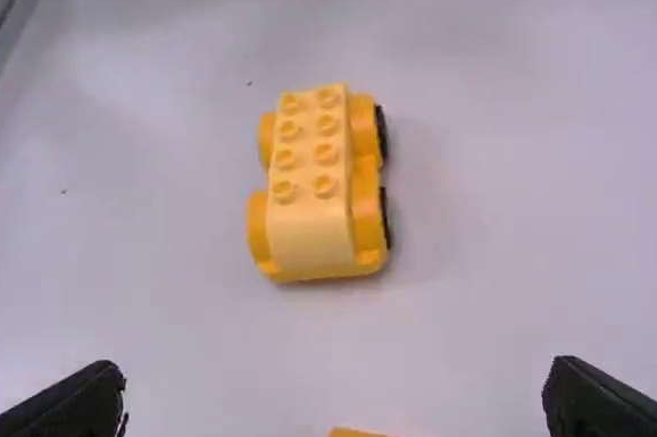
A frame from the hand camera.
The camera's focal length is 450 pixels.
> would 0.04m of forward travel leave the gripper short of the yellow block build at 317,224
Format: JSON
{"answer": true}
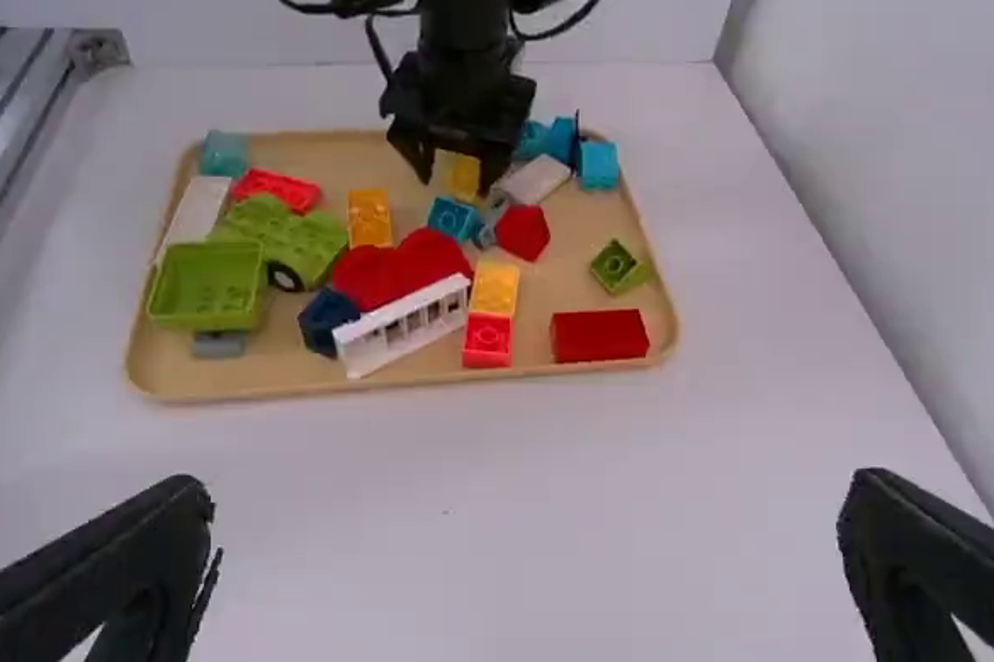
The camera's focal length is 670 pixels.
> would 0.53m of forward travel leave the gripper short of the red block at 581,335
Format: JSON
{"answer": false}
